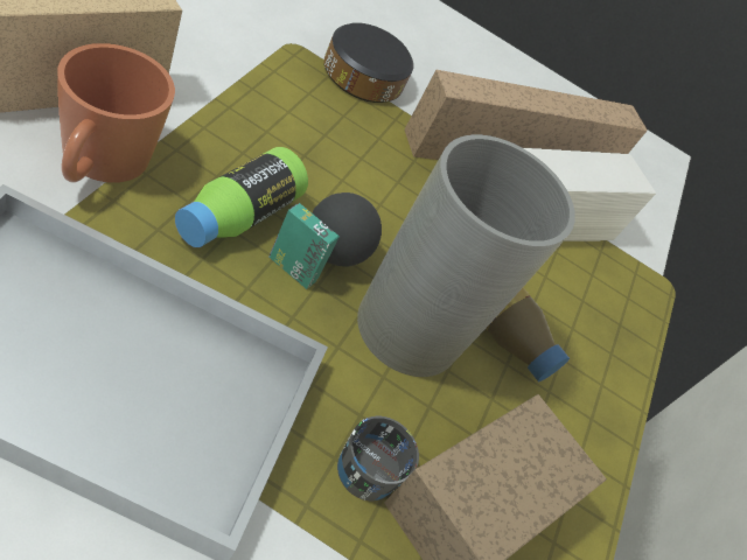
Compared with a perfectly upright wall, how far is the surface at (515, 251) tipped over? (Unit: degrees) Roughly 1°
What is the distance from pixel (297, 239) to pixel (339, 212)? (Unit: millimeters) Roughly 37 mm
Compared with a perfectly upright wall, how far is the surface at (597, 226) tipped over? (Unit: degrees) Roughly 0°
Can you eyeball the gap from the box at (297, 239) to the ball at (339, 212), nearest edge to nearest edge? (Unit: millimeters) Roughly 6 mm
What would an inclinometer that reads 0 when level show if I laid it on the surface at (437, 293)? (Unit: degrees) Roughly 88°
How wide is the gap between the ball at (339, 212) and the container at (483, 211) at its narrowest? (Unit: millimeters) Roughly 15 mm
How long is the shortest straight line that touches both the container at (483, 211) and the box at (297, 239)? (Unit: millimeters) Roughly 35 mm
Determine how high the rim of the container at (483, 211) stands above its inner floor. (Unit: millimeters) Roughly 157 mm
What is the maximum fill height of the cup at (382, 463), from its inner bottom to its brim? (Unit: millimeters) Roughly 25 mm
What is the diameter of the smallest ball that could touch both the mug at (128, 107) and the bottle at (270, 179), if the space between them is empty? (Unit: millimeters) Roughly 47 mm
